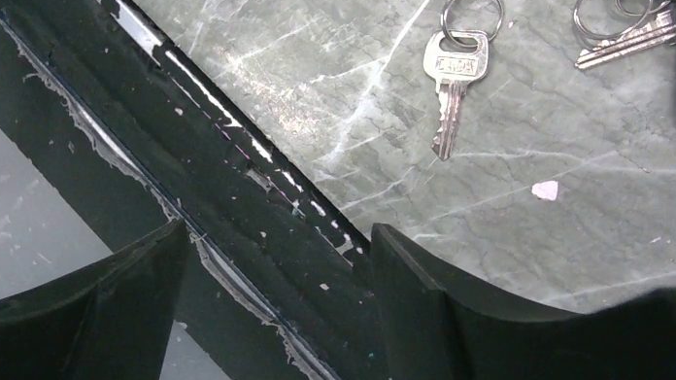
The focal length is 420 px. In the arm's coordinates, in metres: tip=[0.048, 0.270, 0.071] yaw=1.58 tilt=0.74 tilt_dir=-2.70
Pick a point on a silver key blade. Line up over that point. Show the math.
Silver key blade: pixel (453, 91)
Where the gripper would land: (329, 192)
Error right in the image ≈ 0.053 m
Error up in the image ≈ 0.048 m
Image right, in the arm's axes = (cos(yaw), sin(yaw)) = (cos(1.58), sin(1.58)) = (-0.009, 1.000)
Image up, in the arm's axes = (-sin(yaw), cos(yaw)) = (-1.000, -0.009)
Move = error right × image right + error up × image up = 0.053 × (-0.009, 1.000) + 0.048 × (-1.000, -0.009) = (-0.048, 0.053) m
Goal = tip + move = (0.048, 0.270) + (-0.048, 0.053) = (0.000, 0.323) m
Length of the move = √((-0.048)² + 0.053²) = 0.072 m
Lined up already (within 0.02 m)? 0.072 ≥ 0.02, so no
